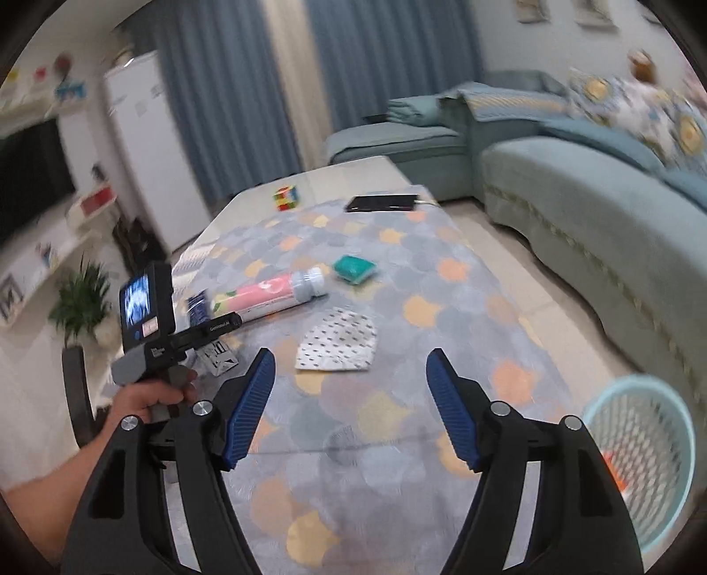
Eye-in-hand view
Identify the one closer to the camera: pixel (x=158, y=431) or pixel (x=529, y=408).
Pixel (x=158, y=431).
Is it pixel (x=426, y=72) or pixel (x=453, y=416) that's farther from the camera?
Pixel (x=426, y=72).
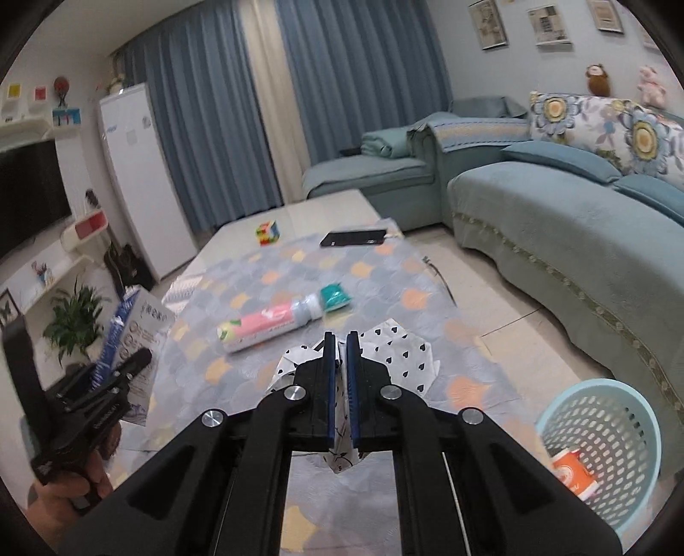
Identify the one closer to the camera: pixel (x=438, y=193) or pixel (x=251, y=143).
Pixel (x=438, y=193).
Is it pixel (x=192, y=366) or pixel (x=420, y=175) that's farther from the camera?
Pixel (x=420, y=175).
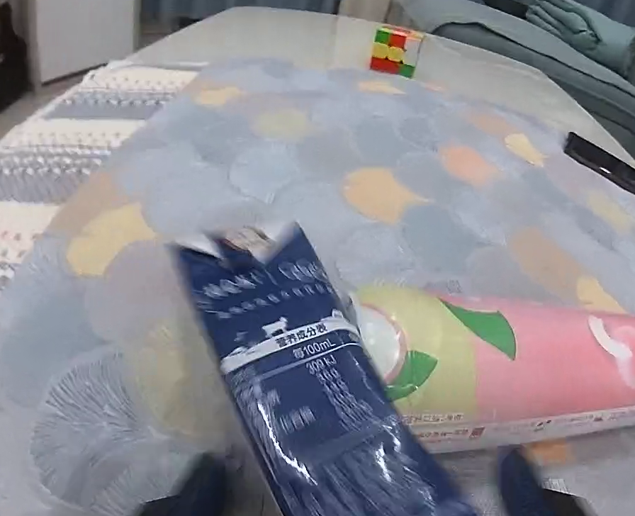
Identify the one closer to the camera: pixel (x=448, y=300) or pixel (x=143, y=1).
Pixel (x=448, y=300).
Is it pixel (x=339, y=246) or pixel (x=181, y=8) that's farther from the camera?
Pixel (x=181, y=8).
